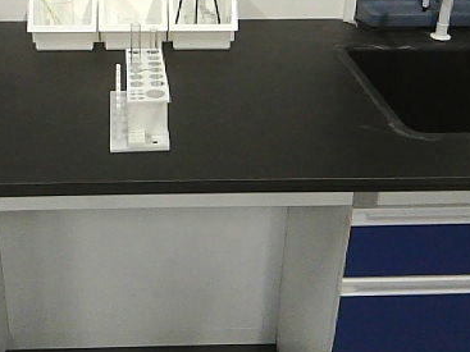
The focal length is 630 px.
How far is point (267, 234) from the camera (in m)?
1.470
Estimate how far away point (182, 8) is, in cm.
157.3
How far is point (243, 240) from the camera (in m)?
1.474
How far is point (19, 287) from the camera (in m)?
1.519
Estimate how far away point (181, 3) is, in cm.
157.0
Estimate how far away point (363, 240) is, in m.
1.052
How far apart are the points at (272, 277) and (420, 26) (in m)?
0.709
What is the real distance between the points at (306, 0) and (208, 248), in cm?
67.2
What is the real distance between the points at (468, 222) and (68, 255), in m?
0.853
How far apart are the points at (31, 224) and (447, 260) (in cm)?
86.0
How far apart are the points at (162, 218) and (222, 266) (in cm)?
20.6
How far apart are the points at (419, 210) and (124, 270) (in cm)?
72.1
